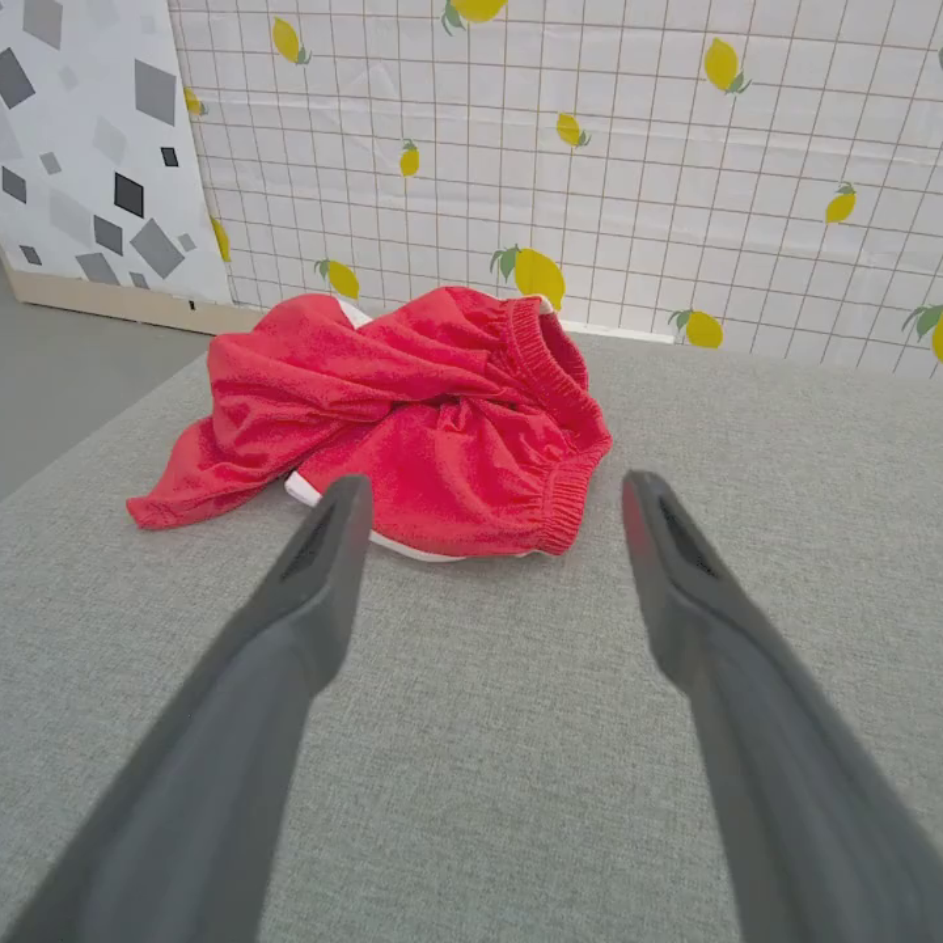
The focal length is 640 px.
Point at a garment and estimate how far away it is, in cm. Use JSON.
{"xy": [432, 401], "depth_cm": 31.5}
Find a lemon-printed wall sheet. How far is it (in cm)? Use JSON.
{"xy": [776, 178], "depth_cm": 80.0}
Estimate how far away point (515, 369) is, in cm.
31.9
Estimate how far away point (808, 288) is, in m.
0.86
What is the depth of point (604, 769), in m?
0.20
